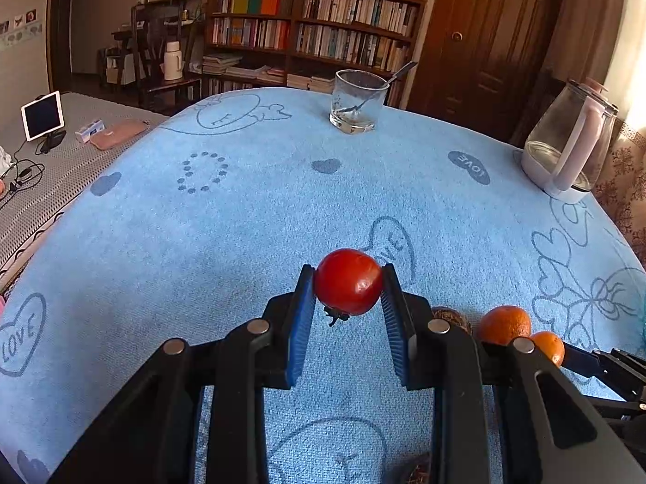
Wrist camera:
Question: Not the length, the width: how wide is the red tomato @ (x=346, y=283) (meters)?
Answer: 0.027 m

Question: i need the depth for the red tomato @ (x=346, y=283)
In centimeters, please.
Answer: 10.4 cm

